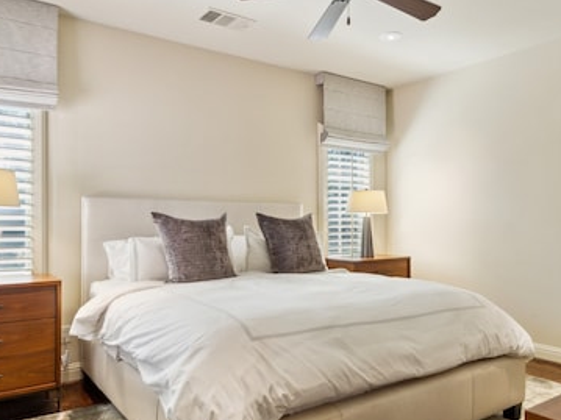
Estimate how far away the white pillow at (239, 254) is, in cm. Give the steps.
Edges: (237, 234), (240, 273)
True size ≈ 30.2 cm
Size in the image = √((240 − 237)² + (273 − 234)²) = 39 px
Focal length ≈ 460 px
Depth = focal length × true size ÷ size in the image = 460 × 30.2 ÷ 39 = 356.2 cm
